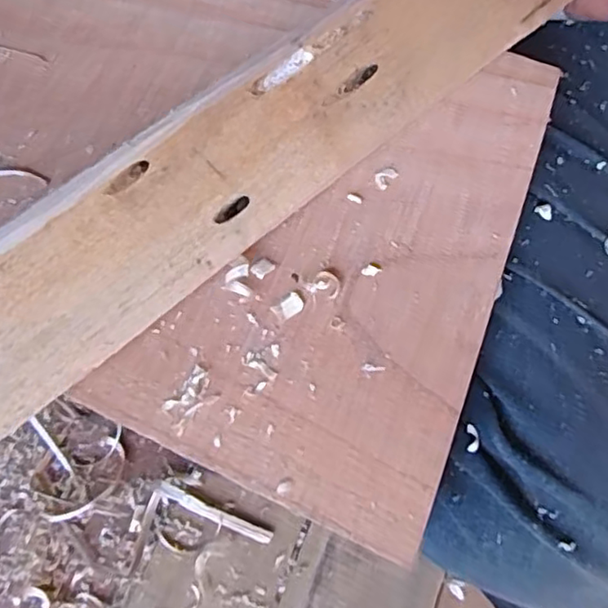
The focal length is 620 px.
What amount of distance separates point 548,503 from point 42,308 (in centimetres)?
18.8

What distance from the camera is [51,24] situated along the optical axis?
27.0 cm

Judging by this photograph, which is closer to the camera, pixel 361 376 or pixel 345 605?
pixel 361 376

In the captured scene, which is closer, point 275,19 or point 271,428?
point 271,428

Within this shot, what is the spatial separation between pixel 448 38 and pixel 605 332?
131 millimetres

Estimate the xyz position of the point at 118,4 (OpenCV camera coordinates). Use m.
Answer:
(-0.089, -0.144, 0.272)

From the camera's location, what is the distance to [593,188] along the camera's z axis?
27.8cm

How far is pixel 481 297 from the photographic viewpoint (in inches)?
9.41

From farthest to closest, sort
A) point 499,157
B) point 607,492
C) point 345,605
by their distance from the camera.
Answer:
point 345,605 > point 499,157 > point 607,492

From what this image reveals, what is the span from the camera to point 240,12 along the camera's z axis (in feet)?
0.883

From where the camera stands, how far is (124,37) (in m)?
0.268

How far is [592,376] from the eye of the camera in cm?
24.0

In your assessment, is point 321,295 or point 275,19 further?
point 275,19

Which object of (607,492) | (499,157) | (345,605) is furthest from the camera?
(345,605)

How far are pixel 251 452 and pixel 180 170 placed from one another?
102 mm

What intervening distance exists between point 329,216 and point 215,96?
6.7 cm

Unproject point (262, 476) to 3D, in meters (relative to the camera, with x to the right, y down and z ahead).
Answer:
(-0.015, 0.056, 0.228)

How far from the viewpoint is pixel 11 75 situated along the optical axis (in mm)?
267

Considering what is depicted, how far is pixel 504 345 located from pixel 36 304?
0.581 feet

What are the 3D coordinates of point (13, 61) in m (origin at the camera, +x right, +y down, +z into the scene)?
(-0.136, -0.113, 0.268)

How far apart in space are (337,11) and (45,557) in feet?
1.289

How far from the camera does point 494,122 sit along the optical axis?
0.836 ft

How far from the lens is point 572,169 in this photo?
0.922 feet
